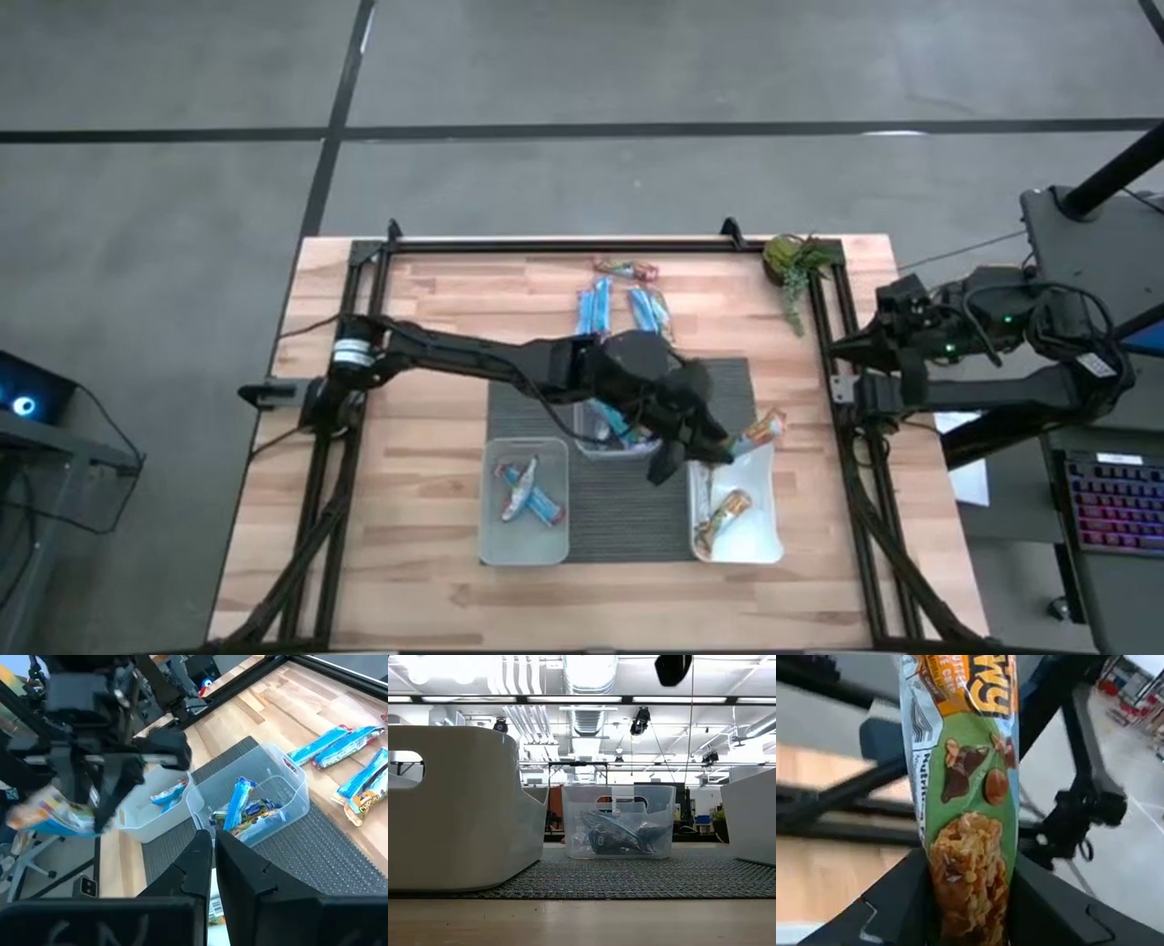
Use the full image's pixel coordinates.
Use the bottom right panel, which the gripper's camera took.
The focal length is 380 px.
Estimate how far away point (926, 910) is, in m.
0.091
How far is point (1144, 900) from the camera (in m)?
2.231
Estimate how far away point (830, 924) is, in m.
0.065
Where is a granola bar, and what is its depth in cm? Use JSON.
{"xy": [964, 919], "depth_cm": 8.6}
